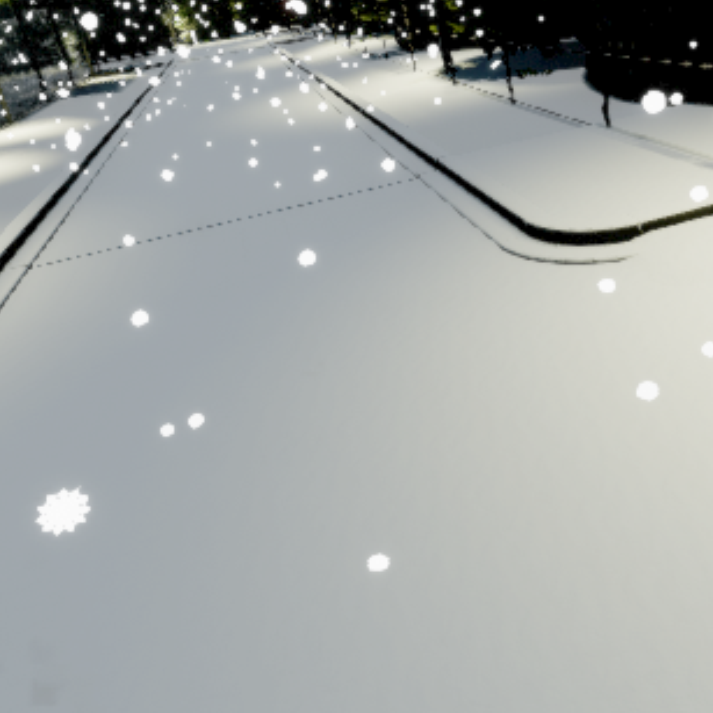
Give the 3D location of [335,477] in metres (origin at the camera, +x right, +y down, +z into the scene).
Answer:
(-0.12, 0.87, 5.89)

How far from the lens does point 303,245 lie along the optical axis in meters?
11.1

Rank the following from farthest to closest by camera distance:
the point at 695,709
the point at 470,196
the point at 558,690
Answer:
the point at 470,196
the point at 558,690
the point at 695,709

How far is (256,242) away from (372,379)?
207 inches

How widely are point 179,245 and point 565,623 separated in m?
9.64

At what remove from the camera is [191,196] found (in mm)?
15331

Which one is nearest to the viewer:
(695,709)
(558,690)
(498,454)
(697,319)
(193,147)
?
(695,709)

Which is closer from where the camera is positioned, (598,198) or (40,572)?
(40,572)

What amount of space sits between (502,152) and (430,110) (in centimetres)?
720

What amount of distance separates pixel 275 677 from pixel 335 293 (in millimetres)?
5300

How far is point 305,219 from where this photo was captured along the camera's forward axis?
12.3m

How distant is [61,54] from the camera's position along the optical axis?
47078 millimetres

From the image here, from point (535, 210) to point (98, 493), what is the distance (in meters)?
6.05

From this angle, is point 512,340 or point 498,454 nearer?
point 498,454

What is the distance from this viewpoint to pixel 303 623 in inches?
186

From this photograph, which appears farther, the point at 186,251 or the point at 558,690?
the point at 186,251

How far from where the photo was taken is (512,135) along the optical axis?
47.9 ft

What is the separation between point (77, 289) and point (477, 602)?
28.4 ft

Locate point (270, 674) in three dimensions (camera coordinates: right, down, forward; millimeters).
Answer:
(-424, 1694, 4477)

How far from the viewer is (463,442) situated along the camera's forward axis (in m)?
5.87

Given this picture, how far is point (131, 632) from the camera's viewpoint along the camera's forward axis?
5039 millimetres

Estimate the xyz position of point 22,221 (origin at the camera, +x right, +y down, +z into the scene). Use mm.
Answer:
(-6091, -2622, 14682)

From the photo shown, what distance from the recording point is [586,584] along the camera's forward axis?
4.38 m
